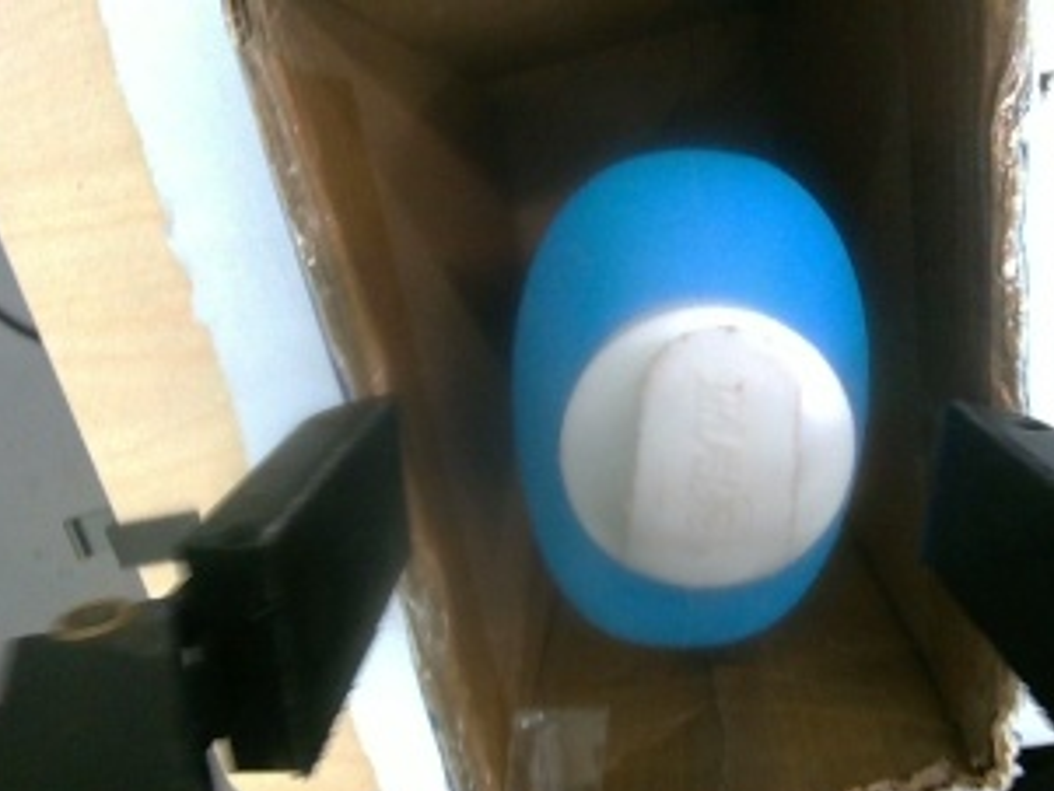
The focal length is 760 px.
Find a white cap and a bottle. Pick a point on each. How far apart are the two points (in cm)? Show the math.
White cap: at (709, 428), depth ≈ 7.9 cm
Bottle: at (691, 351), depth ≈ 7.8 cm
Gap in the image plane ≈ 0.8 cm
Depth gap = 7.9 - 7.8 = 0.1 cm
Straight-line distance = √(gap in the image plane² + depth gap²) = √(0.8² + 0.1²) = 0.8 cm
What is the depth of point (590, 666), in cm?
17.2
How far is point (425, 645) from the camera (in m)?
0.129
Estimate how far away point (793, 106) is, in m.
0.211
